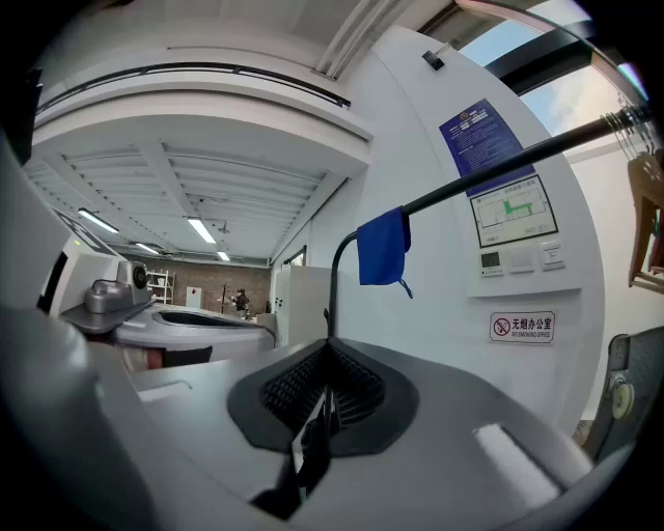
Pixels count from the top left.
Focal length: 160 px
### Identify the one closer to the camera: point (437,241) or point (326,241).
Point (437,241) is nearer the lens.

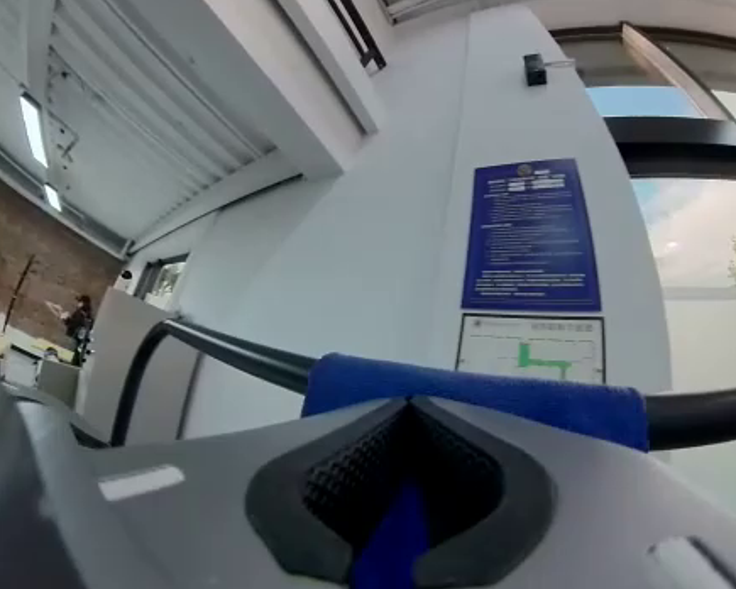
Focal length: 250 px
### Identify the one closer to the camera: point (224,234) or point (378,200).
Point (378,200) is nearer the lens.

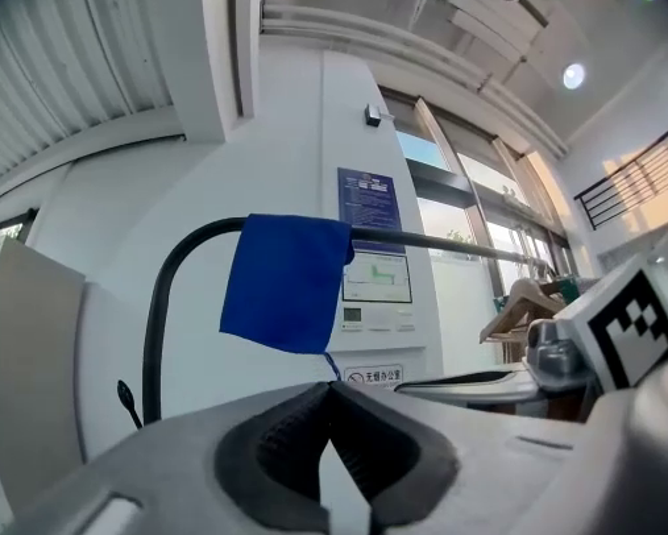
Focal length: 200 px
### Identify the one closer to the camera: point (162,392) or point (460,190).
Point (162,392) is nearer the lens.

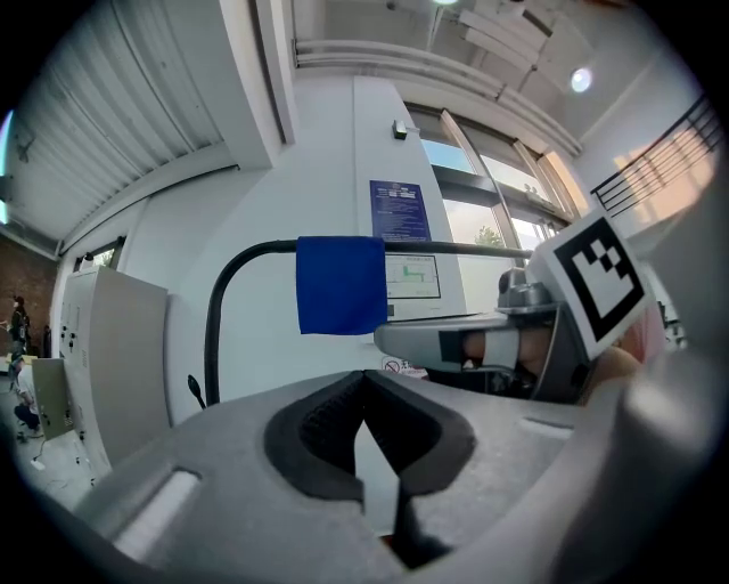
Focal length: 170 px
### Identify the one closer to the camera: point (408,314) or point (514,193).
Point (408,314) is nearer the lens.

